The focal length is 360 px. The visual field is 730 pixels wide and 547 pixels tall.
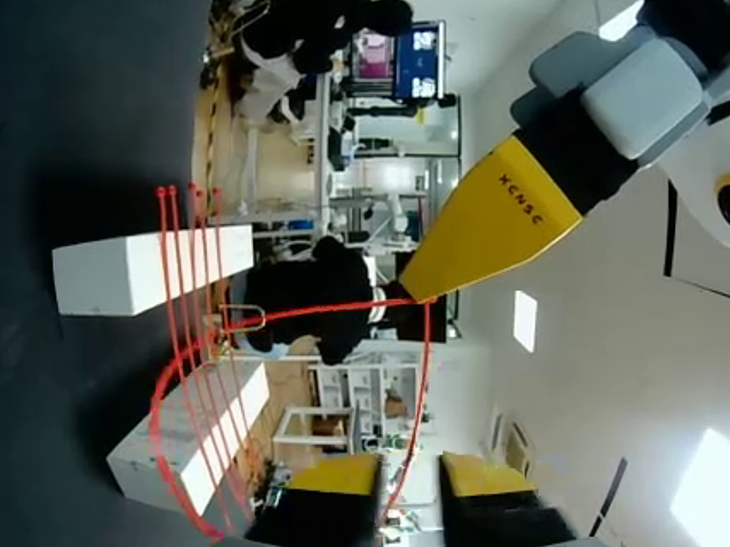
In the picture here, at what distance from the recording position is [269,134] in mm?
3190

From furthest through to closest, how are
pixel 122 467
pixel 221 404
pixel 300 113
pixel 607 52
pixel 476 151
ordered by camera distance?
pixel 476 151, pixel 300 113, pixel 221 404, pixel 122 467, pixel 607 52

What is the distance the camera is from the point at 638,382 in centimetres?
170.6

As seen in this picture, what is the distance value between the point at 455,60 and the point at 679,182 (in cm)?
516.4

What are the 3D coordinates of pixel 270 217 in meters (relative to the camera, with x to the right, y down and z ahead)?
(-0.561, -0.331, 2.080)

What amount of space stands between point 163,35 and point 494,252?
0.540 meters

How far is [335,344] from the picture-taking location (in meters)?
1.657

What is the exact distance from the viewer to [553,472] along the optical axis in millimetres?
2714

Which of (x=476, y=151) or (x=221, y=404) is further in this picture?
(x=476, y=151)

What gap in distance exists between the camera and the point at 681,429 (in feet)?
4.046

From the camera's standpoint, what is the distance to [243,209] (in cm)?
251.3

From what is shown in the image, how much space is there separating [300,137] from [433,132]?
2427 mm

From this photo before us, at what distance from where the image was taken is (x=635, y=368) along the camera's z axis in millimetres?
1763

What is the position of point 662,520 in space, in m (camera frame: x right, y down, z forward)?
(1.679, 1.426, 1.164)

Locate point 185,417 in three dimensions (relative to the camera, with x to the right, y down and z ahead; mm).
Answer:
(-223, 168, 374)

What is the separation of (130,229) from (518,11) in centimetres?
389.7

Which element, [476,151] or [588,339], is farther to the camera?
[476,151]

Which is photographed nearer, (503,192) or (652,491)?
(503,192)

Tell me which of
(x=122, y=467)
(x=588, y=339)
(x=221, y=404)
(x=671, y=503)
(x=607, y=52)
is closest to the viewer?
(x=607, y=52)

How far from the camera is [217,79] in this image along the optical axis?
76.60 inches

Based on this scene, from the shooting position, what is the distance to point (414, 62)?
2161mm

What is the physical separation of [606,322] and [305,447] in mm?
3679

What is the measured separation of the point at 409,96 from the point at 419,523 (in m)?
3.801
